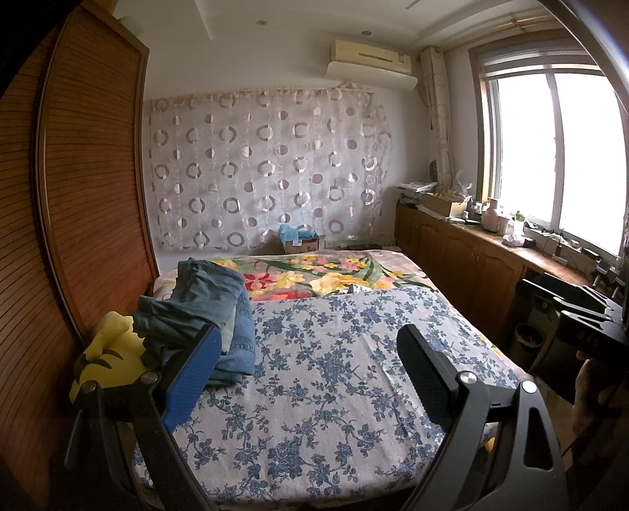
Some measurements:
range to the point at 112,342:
46.1 centimetres
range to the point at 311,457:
23.8 centimetres
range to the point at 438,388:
7.0 centimetres
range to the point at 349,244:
226.5 centimetres
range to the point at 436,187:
193.9 centimetres
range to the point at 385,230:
227.3 centimetres
